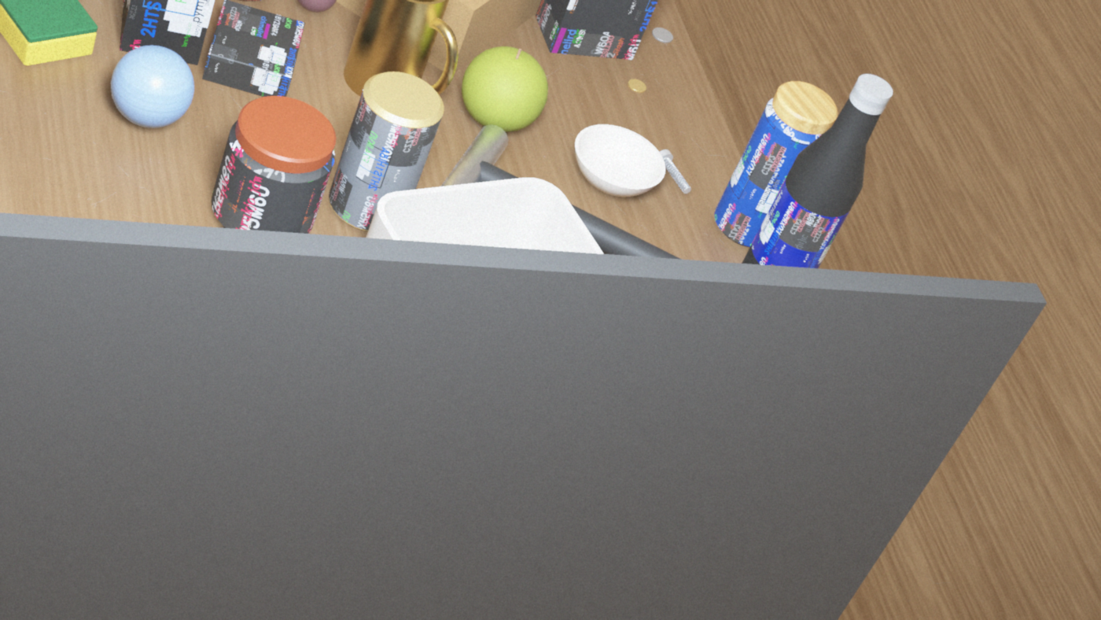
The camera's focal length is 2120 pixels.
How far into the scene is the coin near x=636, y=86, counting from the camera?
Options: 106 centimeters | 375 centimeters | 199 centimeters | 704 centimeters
199 centimeters

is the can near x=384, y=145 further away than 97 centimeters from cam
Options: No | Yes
Yes

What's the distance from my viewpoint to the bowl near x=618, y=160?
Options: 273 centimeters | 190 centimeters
190 centimeters

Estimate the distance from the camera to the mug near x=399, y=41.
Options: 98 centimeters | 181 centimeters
181 centimeters

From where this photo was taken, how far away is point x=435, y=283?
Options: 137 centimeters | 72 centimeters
137 centimeters

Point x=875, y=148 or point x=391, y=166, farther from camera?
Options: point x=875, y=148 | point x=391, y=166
point x=875, y=148

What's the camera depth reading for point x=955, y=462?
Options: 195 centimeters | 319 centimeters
319 centimeters

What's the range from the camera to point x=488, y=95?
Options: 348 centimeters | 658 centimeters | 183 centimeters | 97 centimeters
183 centimeters

